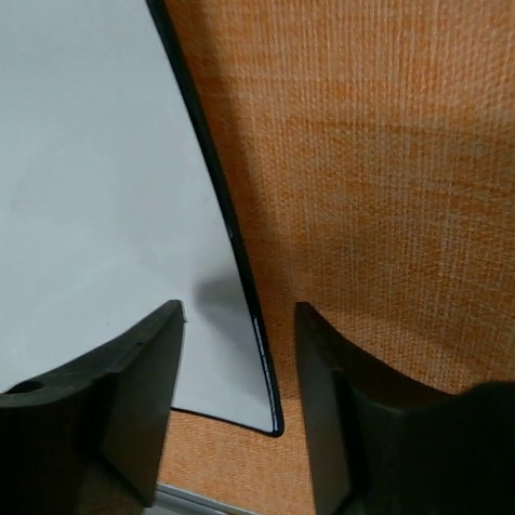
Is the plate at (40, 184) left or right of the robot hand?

left

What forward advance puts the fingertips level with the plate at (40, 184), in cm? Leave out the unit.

4.2

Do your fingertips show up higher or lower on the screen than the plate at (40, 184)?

lower

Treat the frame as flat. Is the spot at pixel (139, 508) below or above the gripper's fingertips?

below

